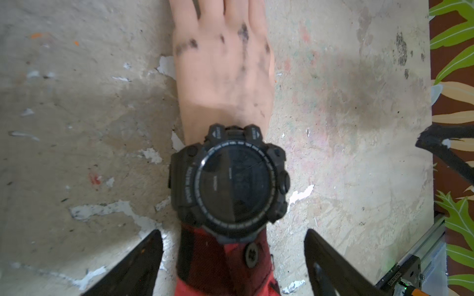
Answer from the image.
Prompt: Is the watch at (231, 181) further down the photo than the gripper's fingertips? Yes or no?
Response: No.

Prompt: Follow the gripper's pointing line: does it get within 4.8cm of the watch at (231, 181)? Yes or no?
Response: Yes.

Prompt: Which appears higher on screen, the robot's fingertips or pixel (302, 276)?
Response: The robot's fingertips.

